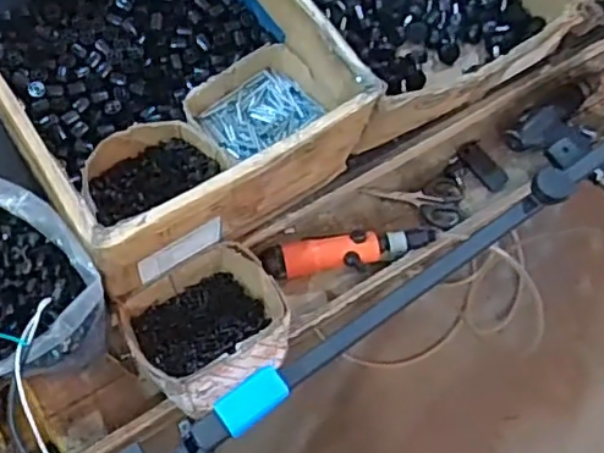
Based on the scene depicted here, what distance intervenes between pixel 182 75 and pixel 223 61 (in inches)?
2.14

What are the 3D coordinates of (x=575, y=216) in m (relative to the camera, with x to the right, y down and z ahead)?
(0.595, -0.027, 1.663)

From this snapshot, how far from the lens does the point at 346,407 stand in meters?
1.47

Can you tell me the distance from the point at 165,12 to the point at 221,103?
0.15 m

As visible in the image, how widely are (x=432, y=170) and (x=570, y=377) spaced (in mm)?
826

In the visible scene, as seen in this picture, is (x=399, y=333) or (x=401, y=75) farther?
(x=399, y=333)

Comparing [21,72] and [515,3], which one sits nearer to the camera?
[21,72]

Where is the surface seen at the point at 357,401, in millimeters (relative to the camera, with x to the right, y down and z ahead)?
(104, 349, 1479)

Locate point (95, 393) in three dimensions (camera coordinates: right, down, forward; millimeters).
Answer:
(-239, 192, 802)

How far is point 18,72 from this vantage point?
830 mm

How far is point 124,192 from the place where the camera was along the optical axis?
0.81 meters

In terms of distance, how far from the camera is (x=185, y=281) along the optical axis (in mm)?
810

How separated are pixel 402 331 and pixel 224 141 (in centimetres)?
80.7

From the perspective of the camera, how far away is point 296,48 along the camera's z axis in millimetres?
838

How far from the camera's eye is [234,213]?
755 mm

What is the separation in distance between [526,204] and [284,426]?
2.991 ft

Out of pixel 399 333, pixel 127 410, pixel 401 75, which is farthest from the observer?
pixel 399 333

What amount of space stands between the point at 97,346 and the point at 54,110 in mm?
301

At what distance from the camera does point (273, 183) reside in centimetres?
75.0

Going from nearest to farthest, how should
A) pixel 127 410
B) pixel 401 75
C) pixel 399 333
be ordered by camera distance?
pixel 127 410
pixel 401 75
pixel 399 333

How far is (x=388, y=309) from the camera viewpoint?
635 millimetres

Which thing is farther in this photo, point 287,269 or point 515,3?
point 515,3

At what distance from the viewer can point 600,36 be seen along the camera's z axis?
3.541 ft
